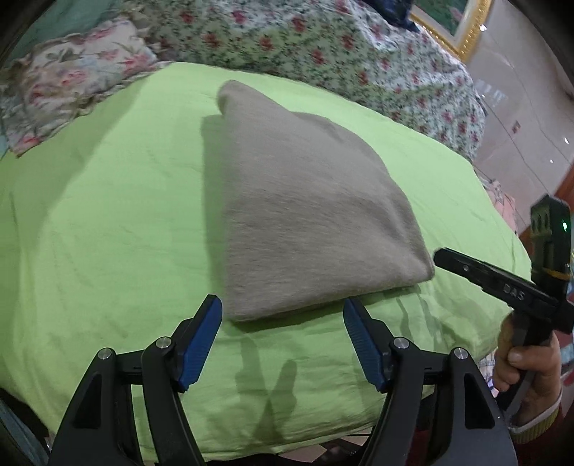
The point at column 188, row 271 appears at a camera distance of 169 mm.
The point at column 415, row 391 appears at a camera distance of 47 mm.
The point at column 145, row 169 appears at a camera distance of 218 mm.
The point at column 141, row 189 appears at a camera distance of 200 mm.
The point at column 448, row 276 appears at a camera distance of 267 mm.
The point at column 251, row 180 appears at a camera distance of 170 mm.
The distance from the camera to the point at column 331, row 52 is 431 mm.
